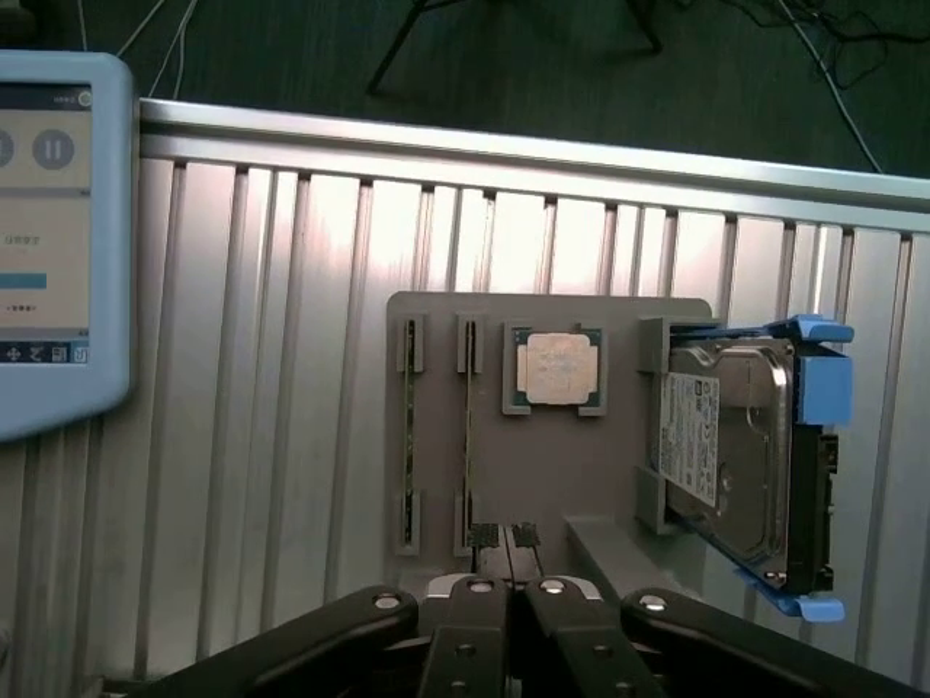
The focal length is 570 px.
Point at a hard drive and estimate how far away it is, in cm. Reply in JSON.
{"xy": [708, 436], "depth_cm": 27.9}
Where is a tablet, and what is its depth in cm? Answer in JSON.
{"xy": [42, 218], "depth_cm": 33.2}
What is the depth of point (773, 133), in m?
1.203
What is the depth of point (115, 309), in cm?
33.1
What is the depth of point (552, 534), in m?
0.365
